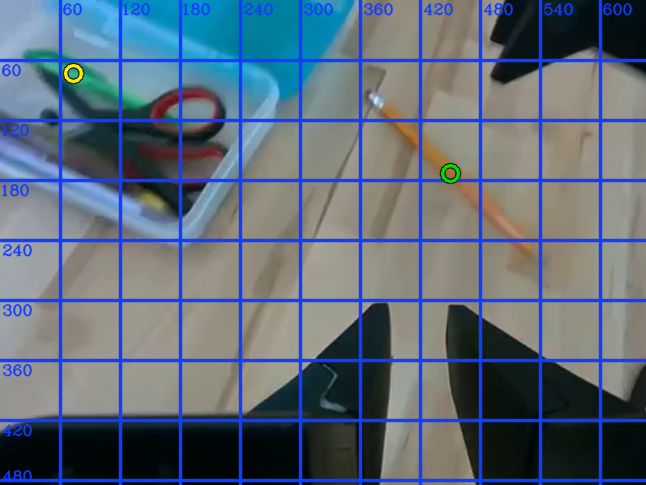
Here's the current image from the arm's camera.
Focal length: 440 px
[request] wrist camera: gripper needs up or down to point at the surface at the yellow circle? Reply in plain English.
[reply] Up, toward the surface at the yellow circle.
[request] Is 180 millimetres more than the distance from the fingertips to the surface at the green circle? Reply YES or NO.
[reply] NO
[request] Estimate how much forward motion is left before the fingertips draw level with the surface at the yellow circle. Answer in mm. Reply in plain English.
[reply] Close to 231 millimetres.
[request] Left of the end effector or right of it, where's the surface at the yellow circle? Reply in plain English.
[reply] Left.
